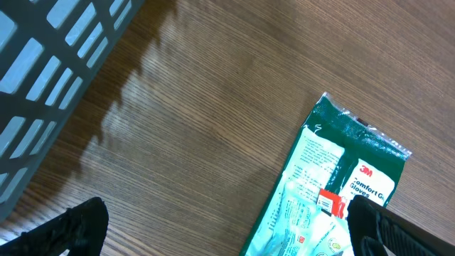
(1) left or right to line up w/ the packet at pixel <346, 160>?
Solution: right
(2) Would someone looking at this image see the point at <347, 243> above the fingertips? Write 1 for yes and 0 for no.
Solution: 0
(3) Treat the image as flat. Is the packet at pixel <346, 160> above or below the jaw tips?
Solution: above
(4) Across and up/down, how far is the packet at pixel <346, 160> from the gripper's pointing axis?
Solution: right: 13.3 cm, then down: 7.2 cm
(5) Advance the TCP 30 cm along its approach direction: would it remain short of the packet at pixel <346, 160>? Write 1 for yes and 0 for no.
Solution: 0
